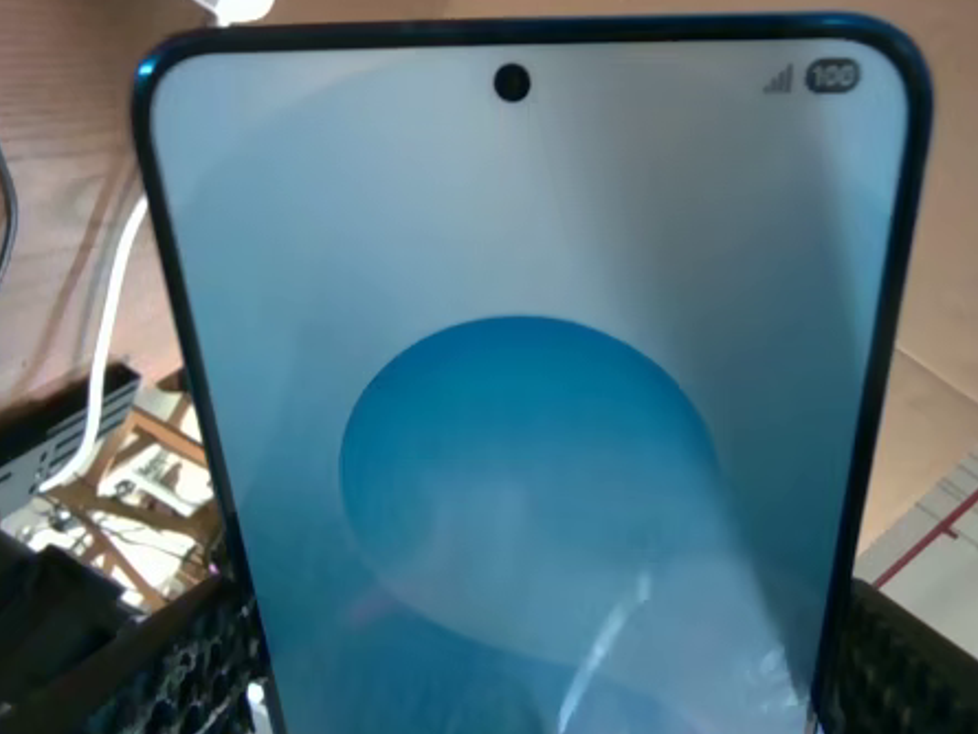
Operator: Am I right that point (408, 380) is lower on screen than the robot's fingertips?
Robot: No.
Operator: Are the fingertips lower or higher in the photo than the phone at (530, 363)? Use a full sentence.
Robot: In the photo, the fingertips appear lower than the phone at (530, 363).
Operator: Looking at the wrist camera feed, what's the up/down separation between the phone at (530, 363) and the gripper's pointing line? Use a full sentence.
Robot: On the wrist cam picture, the phone at (530, 363) is away from where the fingers aim, vertically, by 0.038 m up.
